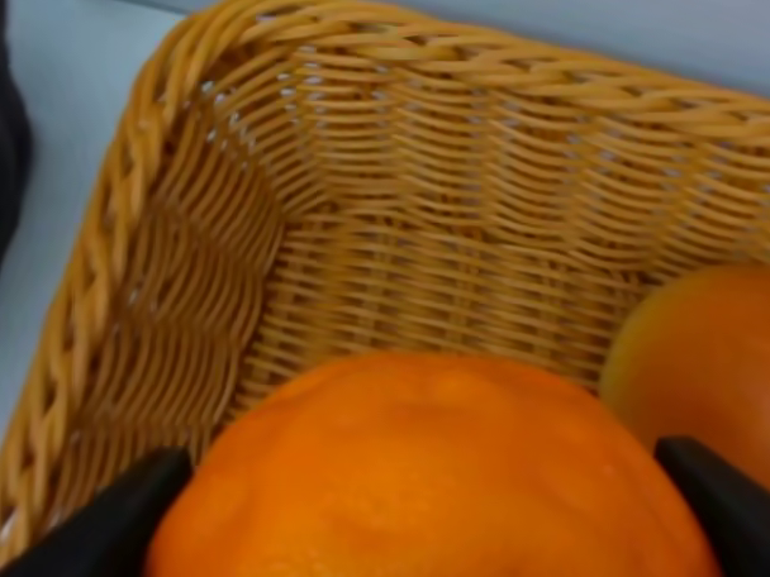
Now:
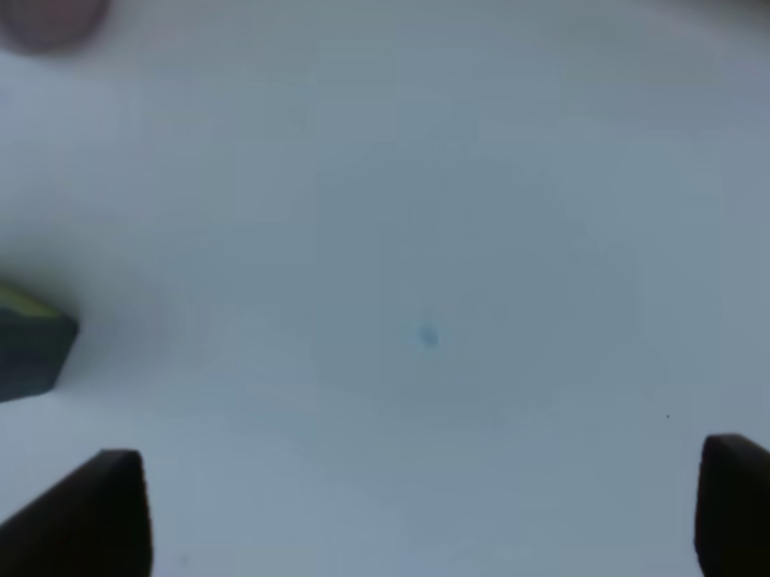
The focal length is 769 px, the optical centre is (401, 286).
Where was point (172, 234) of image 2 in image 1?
out of view
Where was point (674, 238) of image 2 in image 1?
out of view
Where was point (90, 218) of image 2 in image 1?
out of view
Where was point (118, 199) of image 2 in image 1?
out of view
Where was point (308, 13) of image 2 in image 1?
out of view
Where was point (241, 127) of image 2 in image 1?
out of view
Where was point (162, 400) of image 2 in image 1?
out of view
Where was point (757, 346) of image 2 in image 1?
out of view
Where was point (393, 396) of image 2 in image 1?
out of view
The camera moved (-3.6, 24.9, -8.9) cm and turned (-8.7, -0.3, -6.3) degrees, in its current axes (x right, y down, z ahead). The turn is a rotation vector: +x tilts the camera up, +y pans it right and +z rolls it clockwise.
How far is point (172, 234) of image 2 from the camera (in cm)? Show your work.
In image 1: out of view, so can't triangulate
Estimated depth ≈ 31.8 cm
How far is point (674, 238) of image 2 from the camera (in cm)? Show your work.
In image 1: out of view, so can't triangulate
Estimated depth ≈ 32.1 cm
